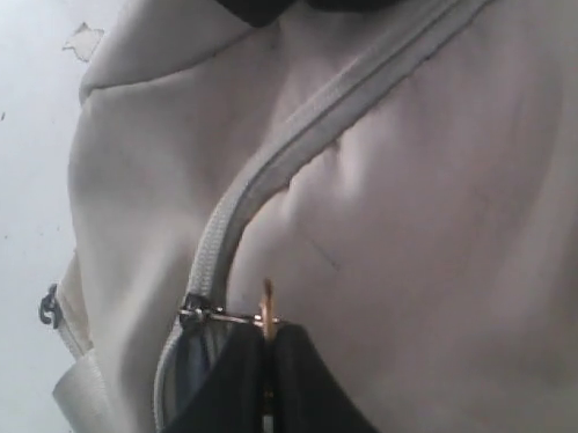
Depth reading at the point at (246, 360)?
a) 9.7 cm
b) 6.9 cm
a) 9.7 cm
Guess how far the point at (297, 378) is from the lens.
a) 6.1 cm
b) 9.3 cm
c) 4.0 cm
b) 9.3 cm
Please verify whether the lens is less than 50 cm from the point at (35, 426).
a) Yes
b) No
a) Yes
